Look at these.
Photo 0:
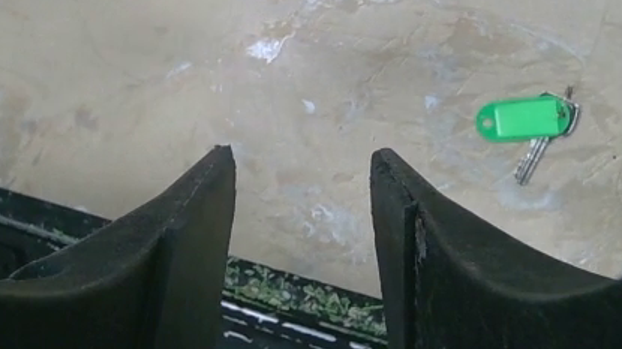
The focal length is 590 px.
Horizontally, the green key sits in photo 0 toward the right.
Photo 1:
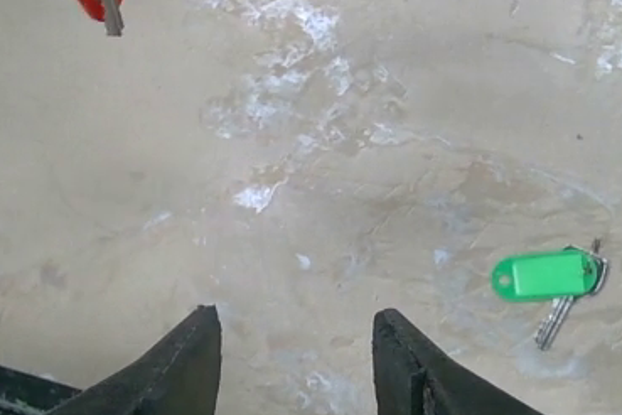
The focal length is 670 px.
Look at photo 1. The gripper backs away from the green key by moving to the left.
